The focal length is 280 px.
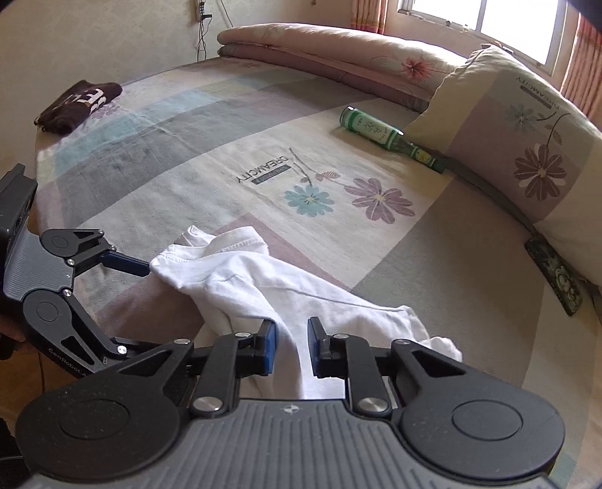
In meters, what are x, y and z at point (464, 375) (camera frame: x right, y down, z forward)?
(0.047, 0.032, 0.061)

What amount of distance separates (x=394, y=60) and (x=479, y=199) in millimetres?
483

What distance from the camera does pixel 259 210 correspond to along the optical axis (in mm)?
377

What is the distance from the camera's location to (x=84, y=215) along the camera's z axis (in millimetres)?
358

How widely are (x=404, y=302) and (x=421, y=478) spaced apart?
0.28 metres

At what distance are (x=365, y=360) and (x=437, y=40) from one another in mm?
2641

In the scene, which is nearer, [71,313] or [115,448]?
[115,448]

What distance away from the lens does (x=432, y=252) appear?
1.130 feet

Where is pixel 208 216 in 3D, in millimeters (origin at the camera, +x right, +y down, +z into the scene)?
(-111, -56, 363)

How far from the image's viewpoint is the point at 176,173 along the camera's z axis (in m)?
0.42

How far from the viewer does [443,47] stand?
1.56 metres

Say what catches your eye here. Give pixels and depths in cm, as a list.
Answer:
- folded quilt (320,49): 76.8 cm
- white garment (263,286): 20.1 cm
- dark folded garment (79,105): 58.5 cm

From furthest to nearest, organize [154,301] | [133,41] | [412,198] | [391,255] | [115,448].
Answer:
1. [133,41]
2. [412,198]
3. [391,255]
4. [154,301]
5. [115,448]

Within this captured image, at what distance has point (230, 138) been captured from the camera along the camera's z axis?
503 millimetres

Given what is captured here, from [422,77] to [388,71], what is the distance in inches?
4.33

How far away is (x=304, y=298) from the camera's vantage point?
195 mm

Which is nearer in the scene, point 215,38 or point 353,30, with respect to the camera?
point 353,30

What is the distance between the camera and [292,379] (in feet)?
0.54
